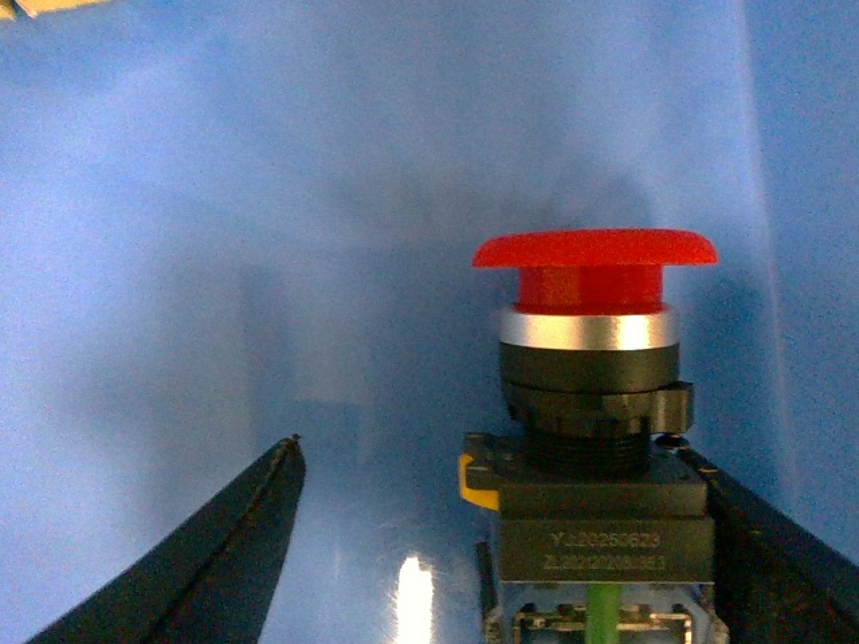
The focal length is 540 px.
Question: Would panning the wrist camera slightly right bring the red-capped black push-button at x=591, y=404 nearer the image centre?
Answer: Yes

Question: If the red-capped black push-button at x=591, y=404 were dragged vertically to the bottom of the photo, would the bottom-left quarter contain it?
Answer: No

